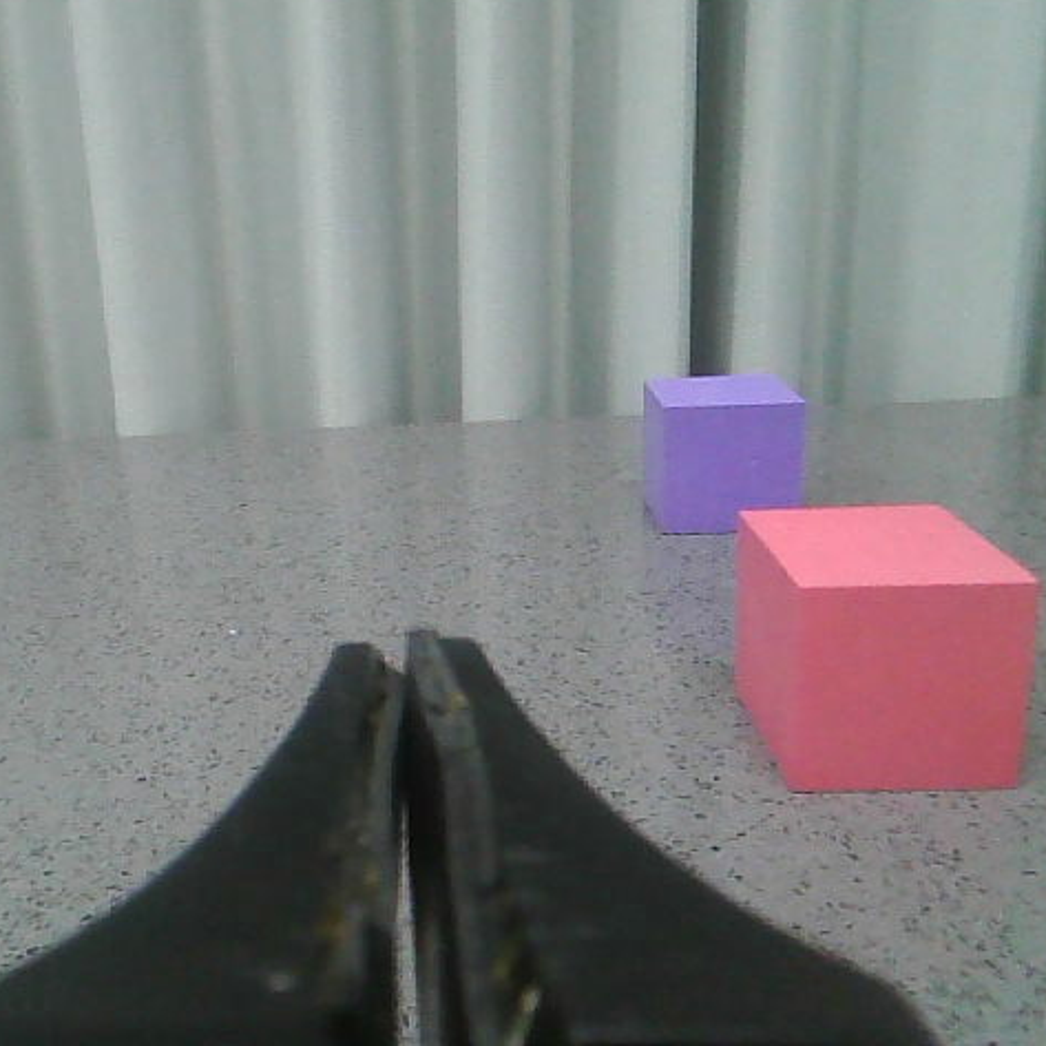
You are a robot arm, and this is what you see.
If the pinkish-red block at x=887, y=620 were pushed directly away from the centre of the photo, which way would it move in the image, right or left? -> right
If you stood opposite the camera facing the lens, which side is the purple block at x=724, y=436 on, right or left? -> left
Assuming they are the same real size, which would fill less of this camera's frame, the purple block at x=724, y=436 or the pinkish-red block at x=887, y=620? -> the purple block
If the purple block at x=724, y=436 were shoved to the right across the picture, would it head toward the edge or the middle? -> the edge
